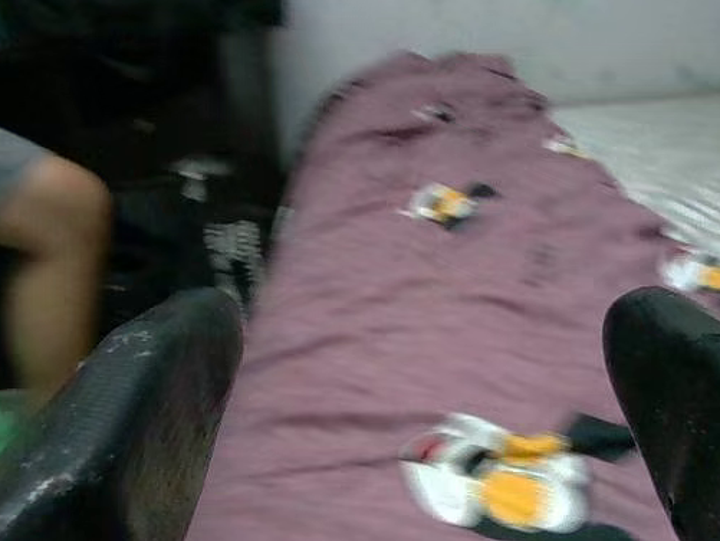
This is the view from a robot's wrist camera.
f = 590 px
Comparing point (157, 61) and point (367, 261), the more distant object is point (157, 61).
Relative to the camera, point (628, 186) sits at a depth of 818 millimeters.
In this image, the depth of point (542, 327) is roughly 460 millimeters.
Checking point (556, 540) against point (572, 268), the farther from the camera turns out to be point (572, 268).
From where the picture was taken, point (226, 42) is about 1032 millimeters away.
